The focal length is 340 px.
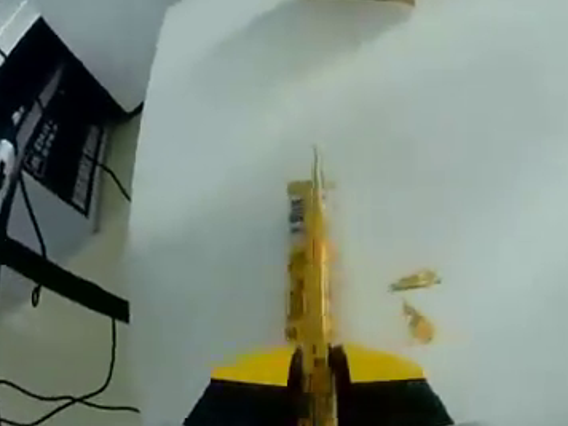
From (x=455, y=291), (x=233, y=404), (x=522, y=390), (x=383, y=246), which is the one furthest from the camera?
(x=383, y=246)

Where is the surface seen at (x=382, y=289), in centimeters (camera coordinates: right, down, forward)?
(4.7, 3.8, 15.7)

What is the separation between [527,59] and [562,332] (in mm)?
190

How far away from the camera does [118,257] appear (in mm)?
1608

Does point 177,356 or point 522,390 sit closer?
point 522,390

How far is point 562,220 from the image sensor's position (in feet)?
0.408

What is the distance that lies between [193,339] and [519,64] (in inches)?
11.28

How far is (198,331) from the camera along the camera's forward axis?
0.195 meters

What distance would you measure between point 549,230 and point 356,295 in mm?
103

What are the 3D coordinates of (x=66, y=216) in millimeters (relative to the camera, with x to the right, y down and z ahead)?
(-1269, 37, 1665)

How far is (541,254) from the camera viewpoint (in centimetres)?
12.4

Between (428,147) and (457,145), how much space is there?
0.018 m

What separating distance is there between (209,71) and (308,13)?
137 millimetres

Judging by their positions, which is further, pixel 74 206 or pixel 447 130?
pixel 74 206

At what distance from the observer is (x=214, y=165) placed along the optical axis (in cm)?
27.0

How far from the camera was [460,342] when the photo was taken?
4.98 inches

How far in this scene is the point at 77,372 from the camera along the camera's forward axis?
128.9cm

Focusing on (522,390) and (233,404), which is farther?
(522,390)

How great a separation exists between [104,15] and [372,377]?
9.231ft

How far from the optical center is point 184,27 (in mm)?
568

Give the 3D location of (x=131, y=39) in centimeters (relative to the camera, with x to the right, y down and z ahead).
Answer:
(-124.5, -132.1, 221.3)

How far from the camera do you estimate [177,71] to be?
43.6 centimetres

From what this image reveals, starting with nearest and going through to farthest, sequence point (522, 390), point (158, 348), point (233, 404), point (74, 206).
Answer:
point (233, 404) → point (522, 390) → point (158, 348) → point (74, 206)
